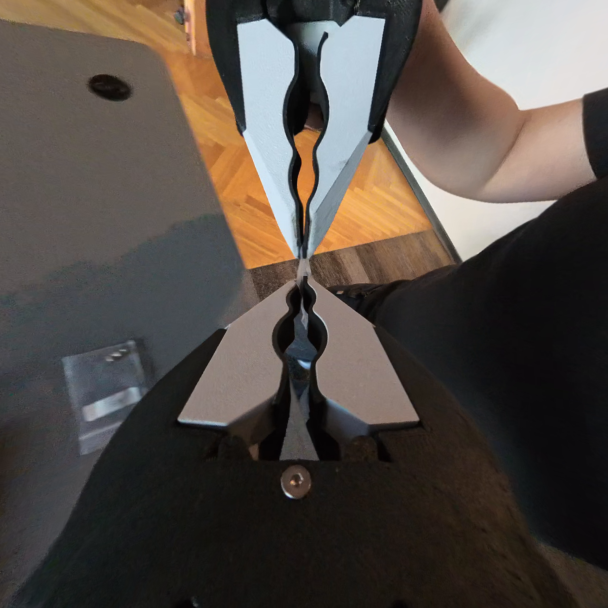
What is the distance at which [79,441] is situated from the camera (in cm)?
16.0

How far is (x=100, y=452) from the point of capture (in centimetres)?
16.2

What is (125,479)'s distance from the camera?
5.4 centimetres

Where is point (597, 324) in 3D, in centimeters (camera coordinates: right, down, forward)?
(19.0, 1.3, 16.5)

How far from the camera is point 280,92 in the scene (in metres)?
0.114

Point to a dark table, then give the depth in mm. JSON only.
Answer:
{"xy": [98, 197], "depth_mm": 216}

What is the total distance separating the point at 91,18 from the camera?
5.298 ft

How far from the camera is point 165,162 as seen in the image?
250mm

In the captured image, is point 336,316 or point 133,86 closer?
point 336,316

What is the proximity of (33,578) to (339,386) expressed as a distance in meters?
0.067

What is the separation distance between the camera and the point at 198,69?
5.883ft

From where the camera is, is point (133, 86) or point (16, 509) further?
point (133, 86)

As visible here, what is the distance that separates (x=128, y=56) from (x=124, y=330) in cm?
30.8

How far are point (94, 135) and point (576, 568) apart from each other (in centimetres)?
277.7

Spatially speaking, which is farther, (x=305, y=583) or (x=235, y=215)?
(x=235, y=215)

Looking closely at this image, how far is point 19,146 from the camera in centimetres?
20.7

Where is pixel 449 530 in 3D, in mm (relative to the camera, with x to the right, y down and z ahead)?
(25, 39, 44)

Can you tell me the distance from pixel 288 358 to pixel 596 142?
942 millimetres
